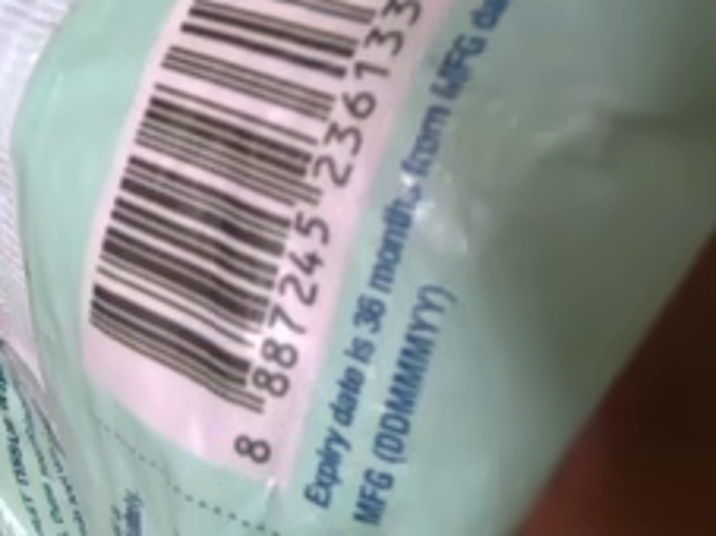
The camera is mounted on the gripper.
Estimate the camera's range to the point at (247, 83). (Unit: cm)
Relative to the camera, the point at (247, 83) sits at a depth of 6.5 cm.
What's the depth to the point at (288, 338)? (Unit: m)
Looking through the camera, the point at (288, 338) is about 0.062 m away.
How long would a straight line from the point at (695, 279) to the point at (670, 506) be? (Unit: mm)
Going straight from the point at (695, 279) to the point at (670, 506) covers 79 mm.
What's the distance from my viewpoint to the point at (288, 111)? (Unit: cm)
The distance from the camera to the point at (288, 111) is 6.3 cm.
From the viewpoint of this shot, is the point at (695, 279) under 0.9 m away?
Yes
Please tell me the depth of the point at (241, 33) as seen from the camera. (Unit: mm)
The camera is separated from the point at (241, 33) by 66 mm.
